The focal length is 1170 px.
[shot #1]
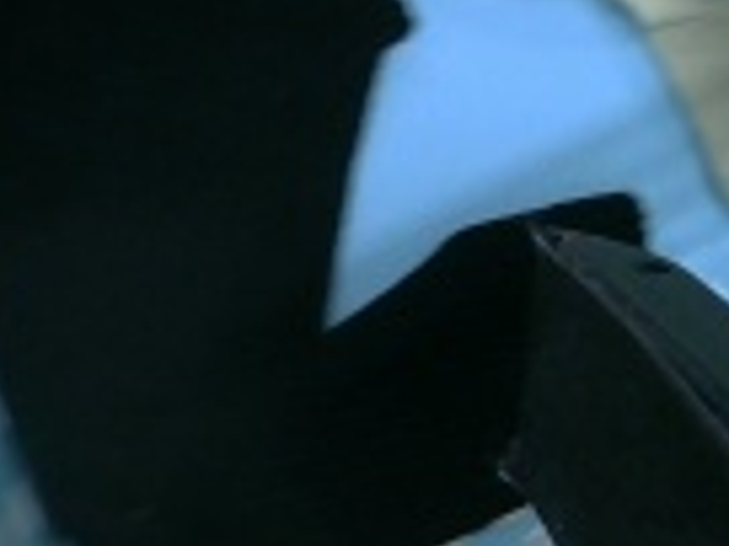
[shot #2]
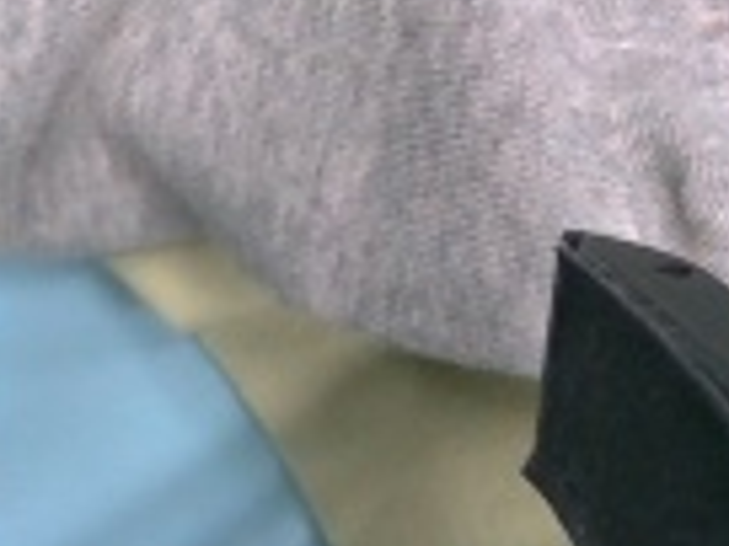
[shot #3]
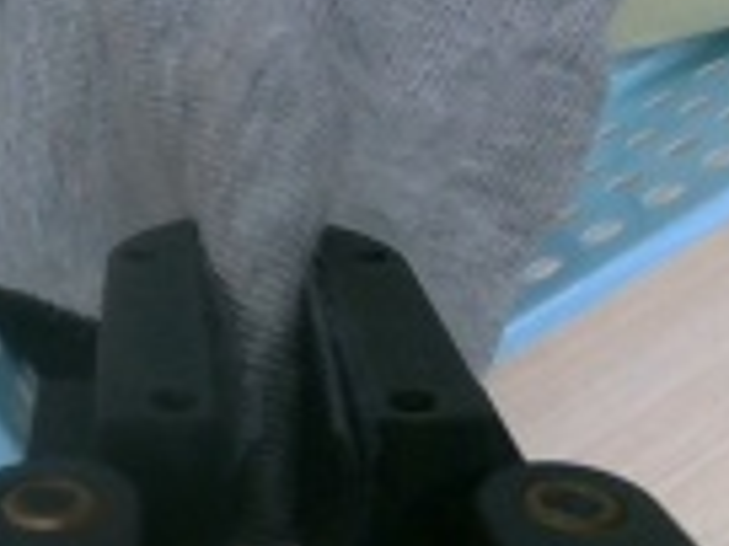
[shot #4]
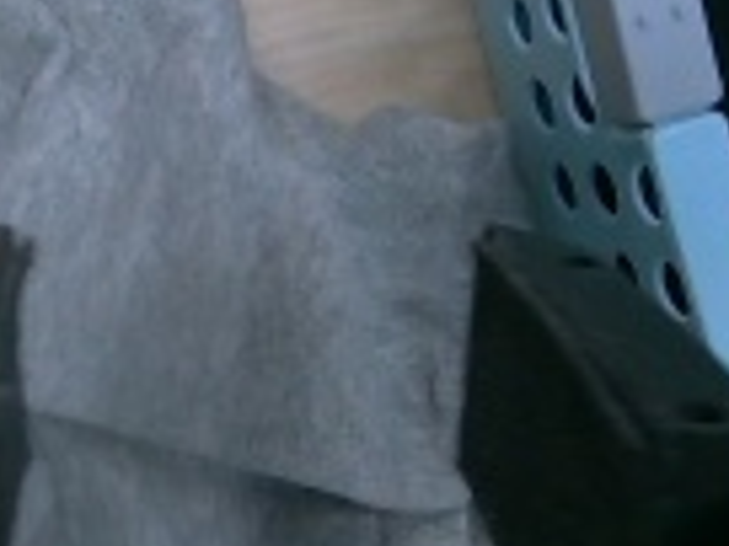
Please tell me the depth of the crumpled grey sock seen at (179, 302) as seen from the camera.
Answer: 20.5 centimeters
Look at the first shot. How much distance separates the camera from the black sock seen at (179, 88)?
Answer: 22.7 centimeters
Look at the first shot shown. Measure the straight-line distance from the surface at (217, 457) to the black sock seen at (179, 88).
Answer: 7.3 centimeters
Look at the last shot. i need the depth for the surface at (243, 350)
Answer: 20.7 centimeters
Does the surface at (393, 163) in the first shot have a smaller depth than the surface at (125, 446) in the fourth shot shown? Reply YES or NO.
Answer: NO
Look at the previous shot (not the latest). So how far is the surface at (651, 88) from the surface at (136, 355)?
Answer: 25.5 centimeters
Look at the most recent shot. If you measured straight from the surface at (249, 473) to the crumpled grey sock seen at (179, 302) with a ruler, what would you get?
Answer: 3.3 centimeters
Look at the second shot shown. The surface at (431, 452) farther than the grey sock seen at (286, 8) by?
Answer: 2.9 centimeters
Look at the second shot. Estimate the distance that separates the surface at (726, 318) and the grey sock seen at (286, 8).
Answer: 5.9 centimeters
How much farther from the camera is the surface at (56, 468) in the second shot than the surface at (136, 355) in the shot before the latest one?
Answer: 6.1 centimeters
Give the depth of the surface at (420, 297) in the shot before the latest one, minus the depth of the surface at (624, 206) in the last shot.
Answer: -7.5 centimeters
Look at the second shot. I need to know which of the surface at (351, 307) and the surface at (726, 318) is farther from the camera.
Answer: the surface at (351, 307)
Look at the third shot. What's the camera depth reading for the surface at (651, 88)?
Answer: 31.7 centimeters
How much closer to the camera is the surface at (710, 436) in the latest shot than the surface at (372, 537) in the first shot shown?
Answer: 14.1 centimeters
